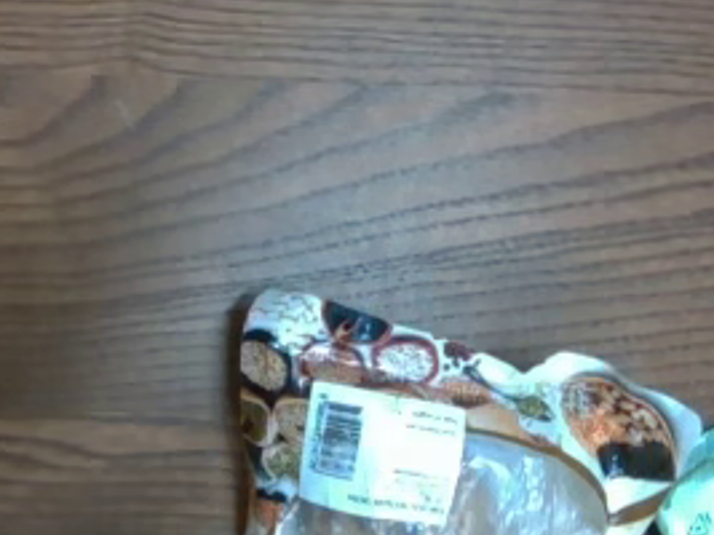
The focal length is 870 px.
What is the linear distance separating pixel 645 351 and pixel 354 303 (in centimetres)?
11.3

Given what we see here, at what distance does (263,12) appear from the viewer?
316 millimetres

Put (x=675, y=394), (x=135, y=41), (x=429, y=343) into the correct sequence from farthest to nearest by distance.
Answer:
(x=675, y=394)
(x=135, y=41)
(x=429, y=343)

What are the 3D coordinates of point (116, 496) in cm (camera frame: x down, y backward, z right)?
(8.1, -29.6, -8.6)

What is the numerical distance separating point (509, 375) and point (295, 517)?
0.270 feet

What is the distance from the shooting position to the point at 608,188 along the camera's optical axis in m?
0.338

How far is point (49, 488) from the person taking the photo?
0.956ft

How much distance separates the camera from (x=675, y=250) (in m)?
0.342

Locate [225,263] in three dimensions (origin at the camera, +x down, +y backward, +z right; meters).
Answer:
(-0.001, -0.308, -0.047)

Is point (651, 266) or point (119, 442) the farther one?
point (651, 266)

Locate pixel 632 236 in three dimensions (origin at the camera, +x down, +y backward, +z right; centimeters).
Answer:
(-1.0, -33.9, 10.1)

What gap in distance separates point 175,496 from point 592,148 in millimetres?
199

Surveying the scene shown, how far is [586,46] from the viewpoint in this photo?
339 millimetres

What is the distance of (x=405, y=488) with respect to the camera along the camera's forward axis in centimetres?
26.9

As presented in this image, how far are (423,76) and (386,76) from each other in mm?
14

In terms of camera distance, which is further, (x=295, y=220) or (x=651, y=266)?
(x=651, y=266)

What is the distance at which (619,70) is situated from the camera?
0.341 meters

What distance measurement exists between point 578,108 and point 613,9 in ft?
0.128

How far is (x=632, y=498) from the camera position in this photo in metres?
0.286

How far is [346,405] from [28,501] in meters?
0.121

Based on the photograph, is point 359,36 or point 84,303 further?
point 359,36

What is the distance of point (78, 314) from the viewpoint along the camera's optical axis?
0.975ft

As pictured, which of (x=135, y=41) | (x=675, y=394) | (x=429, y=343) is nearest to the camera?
(x=429, y=343)
